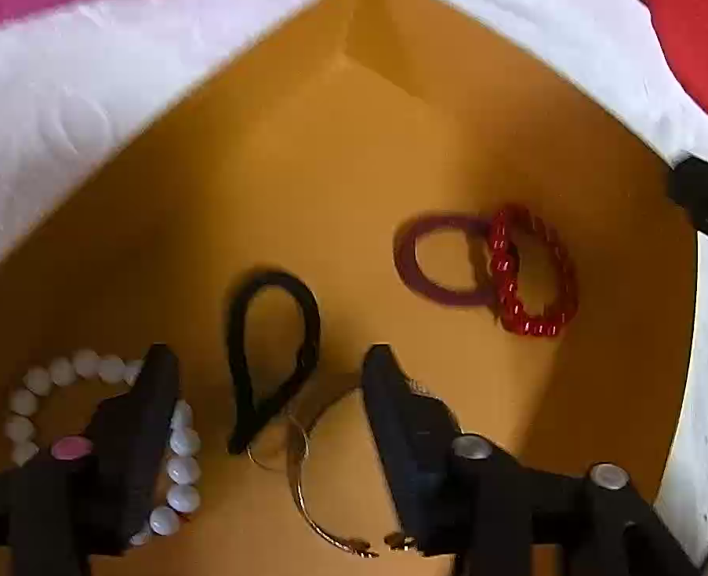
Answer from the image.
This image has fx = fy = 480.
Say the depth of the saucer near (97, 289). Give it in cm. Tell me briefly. I can't see the saucer here.
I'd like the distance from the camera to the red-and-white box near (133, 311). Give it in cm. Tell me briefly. The camera can't see the red-and-white box from here.
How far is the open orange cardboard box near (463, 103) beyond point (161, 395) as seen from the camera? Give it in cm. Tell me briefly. Roughly 13.7 cm.
